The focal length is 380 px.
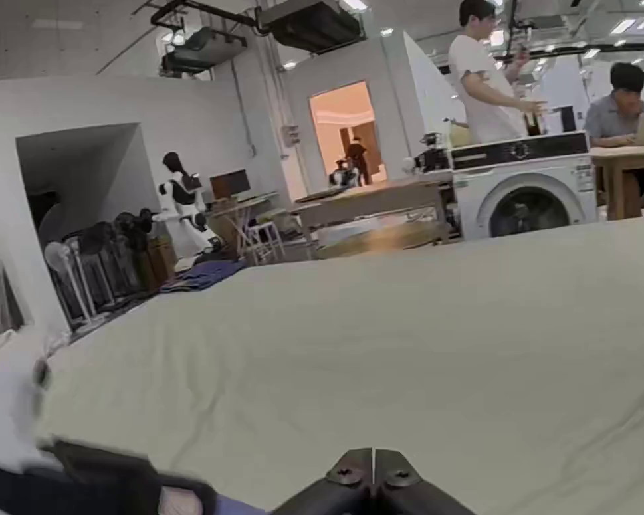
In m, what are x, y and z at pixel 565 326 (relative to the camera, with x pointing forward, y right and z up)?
(0.446, 0.339, -0.093)

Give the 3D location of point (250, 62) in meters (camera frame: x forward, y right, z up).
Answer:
(6.075, -1.314, 3.409)

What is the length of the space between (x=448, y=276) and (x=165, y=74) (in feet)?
21.571

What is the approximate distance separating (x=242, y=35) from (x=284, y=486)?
7098mm

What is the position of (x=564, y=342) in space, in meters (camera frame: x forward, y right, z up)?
(0.411, 0.312, -0.107)

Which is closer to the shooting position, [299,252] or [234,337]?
[234,337]

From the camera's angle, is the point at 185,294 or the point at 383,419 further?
the point at 185,294

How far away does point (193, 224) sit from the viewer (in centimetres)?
407.1

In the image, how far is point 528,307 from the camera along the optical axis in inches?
21.10

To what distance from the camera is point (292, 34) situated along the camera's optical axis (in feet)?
17.149

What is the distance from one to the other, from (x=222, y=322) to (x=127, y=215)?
479.8 cm

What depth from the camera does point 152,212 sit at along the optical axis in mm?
4620

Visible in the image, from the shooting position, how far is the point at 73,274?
156.68 inches

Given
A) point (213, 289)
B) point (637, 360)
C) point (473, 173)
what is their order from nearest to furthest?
point (637, 360) < point (213, 289) < point (473, 173)

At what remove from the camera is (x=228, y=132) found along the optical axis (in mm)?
6323

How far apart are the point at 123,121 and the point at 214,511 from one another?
5.578 meters

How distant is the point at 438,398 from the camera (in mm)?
391

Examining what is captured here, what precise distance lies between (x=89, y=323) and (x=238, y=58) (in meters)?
4.929

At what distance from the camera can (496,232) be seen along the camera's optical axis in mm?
1468

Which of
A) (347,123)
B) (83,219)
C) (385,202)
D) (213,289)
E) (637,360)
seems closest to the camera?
(637,360)

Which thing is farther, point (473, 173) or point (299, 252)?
point (299, 252)

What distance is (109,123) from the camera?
4.431 m

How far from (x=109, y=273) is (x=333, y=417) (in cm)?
533.1
